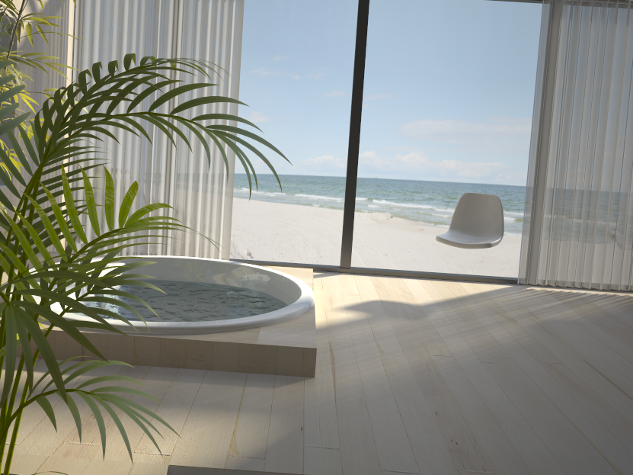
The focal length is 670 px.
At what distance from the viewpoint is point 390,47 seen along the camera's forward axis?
580 inches

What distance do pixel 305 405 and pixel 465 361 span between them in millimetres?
989

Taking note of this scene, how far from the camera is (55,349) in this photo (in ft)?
9.25

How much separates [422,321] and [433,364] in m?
0.73

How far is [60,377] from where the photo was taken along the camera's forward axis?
1.01m

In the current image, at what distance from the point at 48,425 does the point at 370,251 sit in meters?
13.4

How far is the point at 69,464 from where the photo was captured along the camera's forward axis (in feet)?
6.57

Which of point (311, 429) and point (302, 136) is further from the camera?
point (302, 136)

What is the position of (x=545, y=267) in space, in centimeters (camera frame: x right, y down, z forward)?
(163, 21, 491)

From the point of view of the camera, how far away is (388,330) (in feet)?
11.9

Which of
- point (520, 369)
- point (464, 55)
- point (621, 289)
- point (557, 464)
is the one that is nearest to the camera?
point (557, 464)

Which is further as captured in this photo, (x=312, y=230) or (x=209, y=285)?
(x=312, y=230)

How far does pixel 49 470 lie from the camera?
1963mm

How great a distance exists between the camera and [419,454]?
7.39 feet

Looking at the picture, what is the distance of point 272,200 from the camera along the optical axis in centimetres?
1515

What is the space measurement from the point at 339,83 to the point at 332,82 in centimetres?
15

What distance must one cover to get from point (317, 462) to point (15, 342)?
1.35 m

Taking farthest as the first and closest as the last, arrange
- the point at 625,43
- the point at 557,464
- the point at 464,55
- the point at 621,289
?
the point at 464,55 → the point at 621,289 → the point at 625,43 → the point at 557,464

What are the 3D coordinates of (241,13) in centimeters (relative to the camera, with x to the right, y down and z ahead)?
(-52, -157, 460)

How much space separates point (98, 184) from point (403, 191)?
11.0 m

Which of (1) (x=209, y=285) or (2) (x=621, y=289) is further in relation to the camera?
(2) (x=621, y=289)

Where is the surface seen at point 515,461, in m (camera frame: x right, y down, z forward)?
(0.64, 0.71, 2.25)

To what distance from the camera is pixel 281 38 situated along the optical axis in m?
14.6
